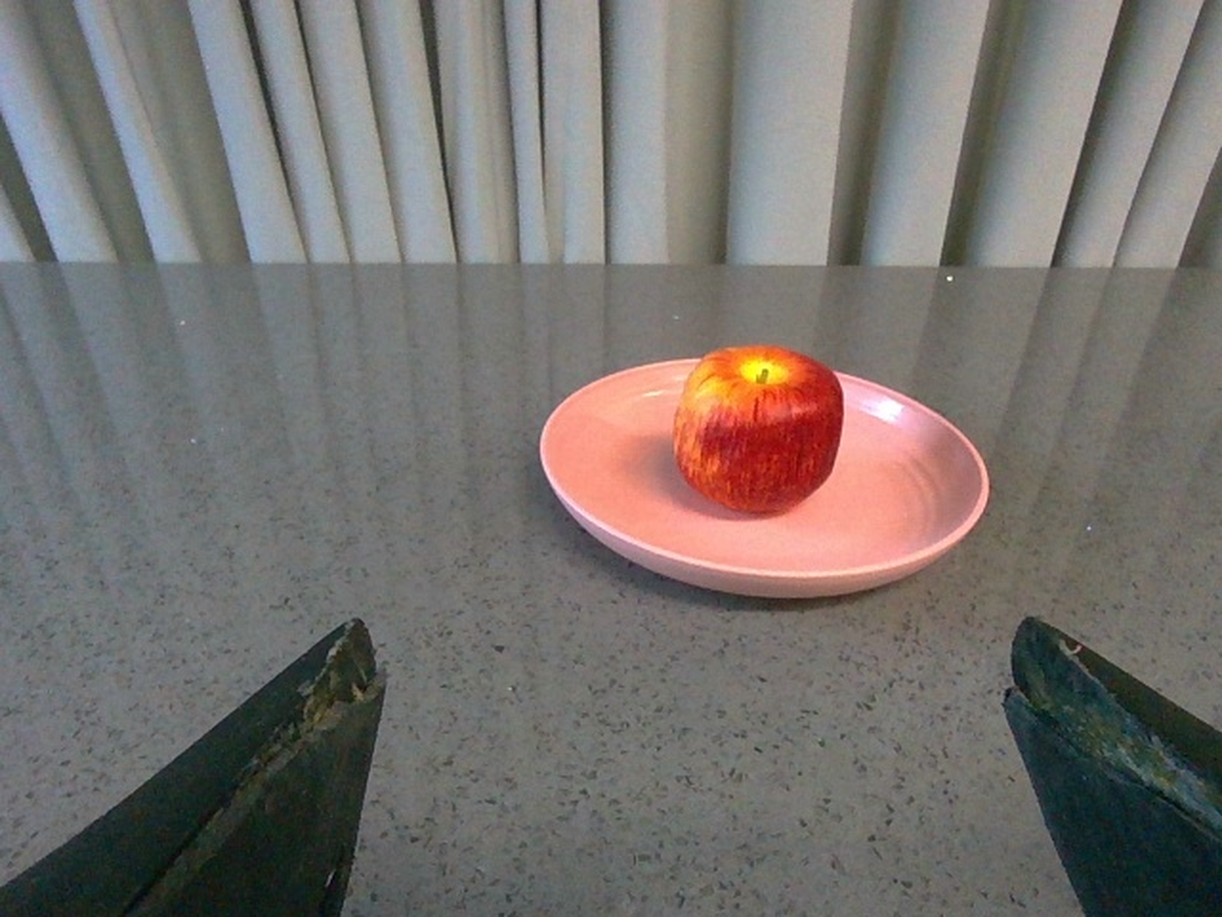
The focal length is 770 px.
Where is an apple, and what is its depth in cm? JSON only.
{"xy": [760, 405], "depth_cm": 29.5}
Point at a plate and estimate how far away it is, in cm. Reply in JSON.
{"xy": [902, 497], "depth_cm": 34.2}
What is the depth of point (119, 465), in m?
0.381
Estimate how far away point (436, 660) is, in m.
0.262
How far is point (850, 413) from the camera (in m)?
0.398
